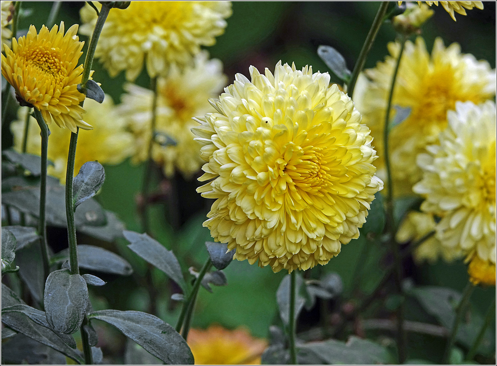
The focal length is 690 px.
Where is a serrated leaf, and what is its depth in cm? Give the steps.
Location: (97, 260)
Edges: (57, 253), (131, 268)
Apparent size = √((131 - 57)² + (268 - 253)²) = 76 px
True size ≈ 3.5 cm
Distance from the camera = focal length · true size / apparent size = 690 · 3.5 / 76 = 31.8 cm
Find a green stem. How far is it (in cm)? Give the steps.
Location: (43, 193)
Edges: (37, 109), (45, 278)
Apparent size = √((45 - 37)² + (278 - 109)²) = 169 px
True size ≈ 6.8 cm
Distance from the camera = focal length · true size / apparent size = 690 · 6.8 / 169 = 27.8 cm
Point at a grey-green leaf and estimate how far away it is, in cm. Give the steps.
Location: (65, 301)
Edges: (64, 269), (66, 333)
Apparent size = √((66 - 64)² + (333 - 269)²) = 64 px
True size ≈ 2.4 cm
Distance from the camera = focal length · true size / apparent size = 690 · 2.4 / 64 = 25.9 cm
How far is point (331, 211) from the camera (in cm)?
26.8
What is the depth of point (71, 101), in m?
0.25
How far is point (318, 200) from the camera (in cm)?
27.3
